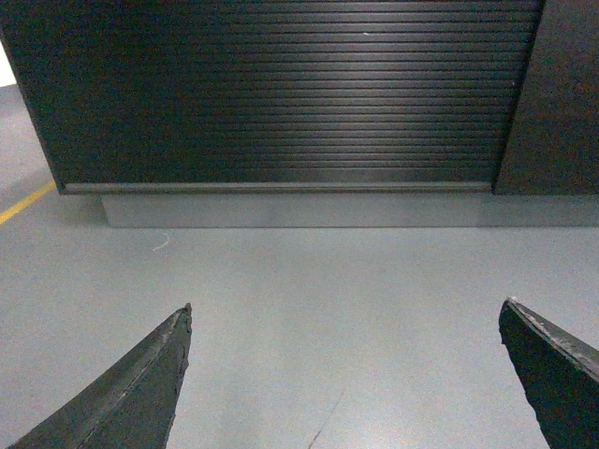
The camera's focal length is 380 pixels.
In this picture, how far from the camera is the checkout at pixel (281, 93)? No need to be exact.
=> The checkout at pixel (281, 93) sits about 1.00 m away.
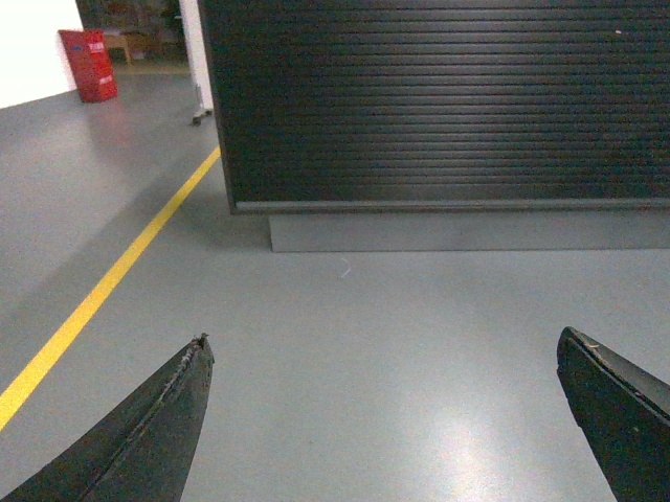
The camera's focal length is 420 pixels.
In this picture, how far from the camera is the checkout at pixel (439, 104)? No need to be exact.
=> The checkout at pixel (439, 104) sits about 0.99 m away.
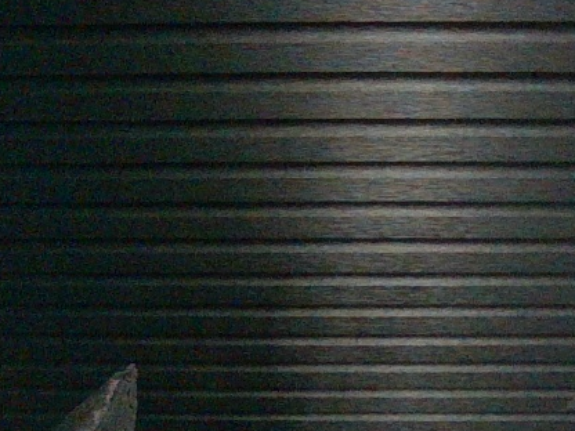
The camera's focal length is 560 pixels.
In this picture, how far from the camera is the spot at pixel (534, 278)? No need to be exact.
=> The spot at pixel (534, 278) sits about 0.31 m away.
